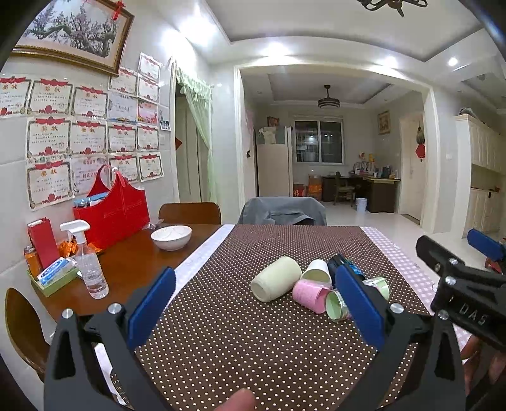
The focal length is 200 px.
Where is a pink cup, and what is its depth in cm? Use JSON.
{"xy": [308, 293], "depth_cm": 35.7}
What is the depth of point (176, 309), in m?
0.376
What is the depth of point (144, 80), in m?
1.039
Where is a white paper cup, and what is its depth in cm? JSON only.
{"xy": [278, 277], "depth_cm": 40.1}
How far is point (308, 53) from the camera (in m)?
1.905
